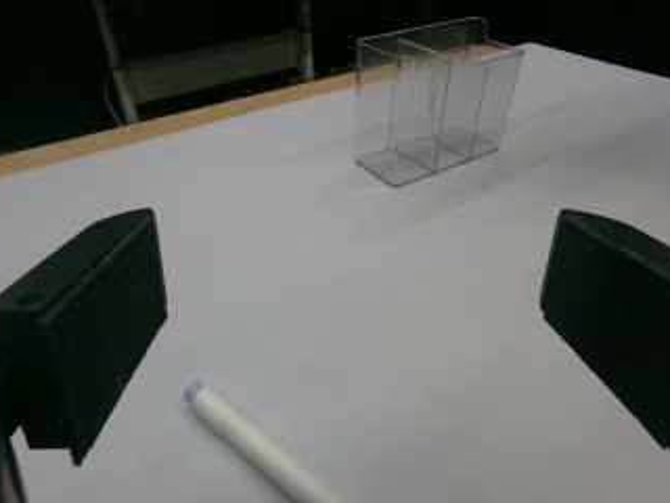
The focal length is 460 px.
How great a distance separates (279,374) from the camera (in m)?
0.236

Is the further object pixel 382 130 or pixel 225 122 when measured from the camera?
pixel 225 122

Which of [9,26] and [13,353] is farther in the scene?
[9,26]

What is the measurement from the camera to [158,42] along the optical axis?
6.401 ft

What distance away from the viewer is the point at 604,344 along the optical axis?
0.084 metres

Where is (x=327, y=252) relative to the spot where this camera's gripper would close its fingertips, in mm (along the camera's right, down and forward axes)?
(-7, 5, 206)

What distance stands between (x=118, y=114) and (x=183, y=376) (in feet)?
5.956

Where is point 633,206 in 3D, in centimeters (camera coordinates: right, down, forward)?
(22.5, -3.4, 34.7)

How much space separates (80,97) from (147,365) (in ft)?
6.279

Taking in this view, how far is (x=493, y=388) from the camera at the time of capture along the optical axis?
0.226 m

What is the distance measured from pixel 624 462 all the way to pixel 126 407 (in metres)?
0.229

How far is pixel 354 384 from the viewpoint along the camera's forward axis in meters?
0.230

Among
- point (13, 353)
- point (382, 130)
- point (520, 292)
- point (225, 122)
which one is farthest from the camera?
point (225, 122)

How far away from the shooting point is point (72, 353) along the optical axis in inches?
2.61

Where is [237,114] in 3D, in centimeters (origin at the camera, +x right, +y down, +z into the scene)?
(-11.9, -16.7, 54.9)

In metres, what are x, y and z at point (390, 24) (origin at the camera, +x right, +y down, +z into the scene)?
(0.326, -1.346, 2.694)

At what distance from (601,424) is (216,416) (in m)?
0.177

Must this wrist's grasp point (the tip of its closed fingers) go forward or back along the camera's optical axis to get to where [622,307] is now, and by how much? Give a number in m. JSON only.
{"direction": "back", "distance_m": 0.028}

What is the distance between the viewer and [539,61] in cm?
62.9

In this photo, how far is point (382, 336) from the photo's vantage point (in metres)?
0.255

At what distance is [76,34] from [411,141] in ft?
5.863

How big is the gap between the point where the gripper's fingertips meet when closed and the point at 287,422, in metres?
0.139

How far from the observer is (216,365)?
241 mm

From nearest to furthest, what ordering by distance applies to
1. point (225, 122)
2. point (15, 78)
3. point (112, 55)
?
1. point (225, 122)
2. point (112, 55)
3. point (15, 78)

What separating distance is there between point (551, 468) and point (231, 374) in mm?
155

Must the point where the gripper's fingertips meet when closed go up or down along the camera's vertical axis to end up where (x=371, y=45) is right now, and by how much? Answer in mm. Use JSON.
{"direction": "up", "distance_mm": 155}

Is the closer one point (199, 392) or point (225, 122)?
point (199, 392)
